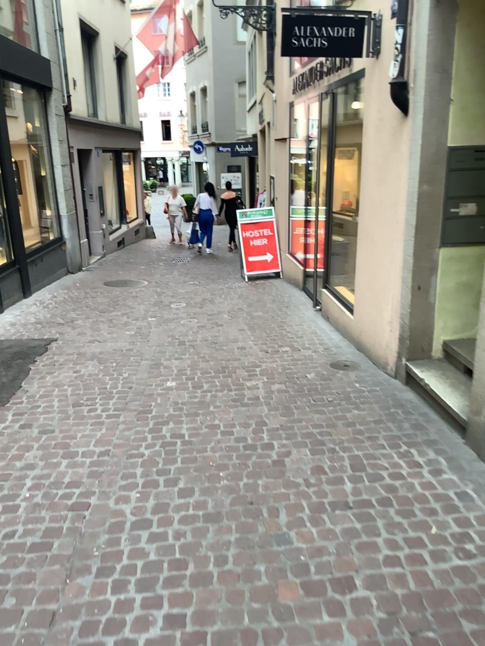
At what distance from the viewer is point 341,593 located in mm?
2043

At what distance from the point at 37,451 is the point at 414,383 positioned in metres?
2.65

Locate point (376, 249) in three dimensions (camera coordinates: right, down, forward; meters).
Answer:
(1.13, -0.55, 4.48)

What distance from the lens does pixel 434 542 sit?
2.30 meters

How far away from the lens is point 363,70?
4277mm

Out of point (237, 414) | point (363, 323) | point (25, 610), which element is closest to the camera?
point (25, 610)

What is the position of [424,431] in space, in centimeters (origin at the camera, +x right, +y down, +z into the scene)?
(113, 72, 332)

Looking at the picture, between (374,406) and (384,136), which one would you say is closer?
(374,406)

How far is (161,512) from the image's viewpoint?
2588 mm

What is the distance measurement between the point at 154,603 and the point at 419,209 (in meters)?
2.92

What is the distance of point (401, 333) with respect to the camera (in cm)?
397

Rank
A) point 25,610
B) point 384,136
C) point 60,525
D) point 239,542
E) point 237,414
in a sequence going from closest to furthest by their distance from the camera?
point 25,610 → point 239,542 → point 60,525 → point 237,414 → point 384,136

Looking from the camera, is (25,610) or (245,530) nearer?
(25,610)

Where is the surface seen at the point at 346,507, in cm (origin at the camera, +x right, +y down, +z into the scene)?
(50, 92, 257)

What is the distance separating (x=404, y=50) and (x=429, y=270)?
1497 millimetres

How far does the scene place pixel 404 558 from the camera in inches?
87.3

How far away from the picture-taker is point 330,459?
3.02 m

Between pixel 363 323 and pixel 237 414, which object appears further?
pixel 363 323

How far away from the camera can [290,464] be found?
2.98 meters

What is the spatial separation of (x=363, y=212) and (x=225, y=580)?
3326 mm

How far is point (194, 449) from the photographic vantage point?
3211mm

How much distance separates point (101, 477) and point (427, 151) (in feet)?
9.48

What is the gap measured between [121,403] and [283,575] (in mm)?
2107
